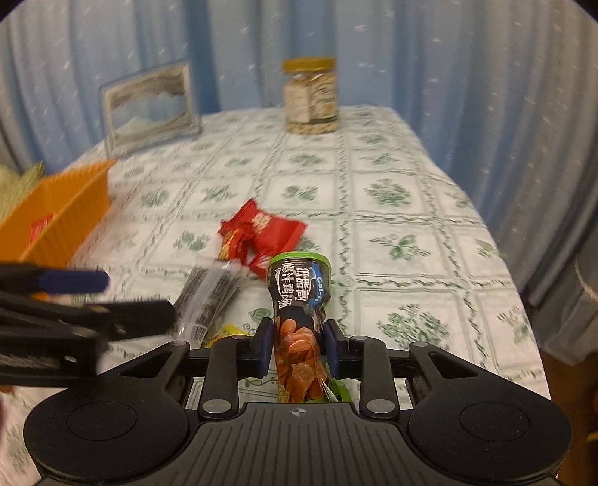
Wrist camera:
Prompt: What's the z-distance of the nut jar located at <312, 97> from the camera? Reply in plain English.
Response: The nut jar located at <312, 97> appears at a camera distance of 40.6 cm.

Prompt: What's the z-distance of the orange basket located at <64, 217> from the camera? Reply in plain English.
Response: The orange basket located at <64, 217> appears at a camera distance of 22.8 cm.

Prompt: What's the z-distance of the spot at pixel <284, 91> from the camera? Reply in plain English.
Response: The spot at pixel <284, 91> appears at a camera distance of 42.5 cm.

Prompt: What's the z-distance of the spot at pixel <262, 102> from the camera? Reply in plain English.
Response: The spot at pixel <262, 102> appears at a camera distance of 64.5 cm.

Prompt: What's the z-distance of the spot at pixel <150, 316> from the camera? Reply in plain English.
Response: The spot at pixel <150, 316> appears at a camera distance of 11.8 cm.

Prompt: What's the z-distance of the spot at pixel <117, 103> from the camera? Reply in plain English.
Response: The spot at pixel <117, 103> appears at a camera distance of 41.8 cm.

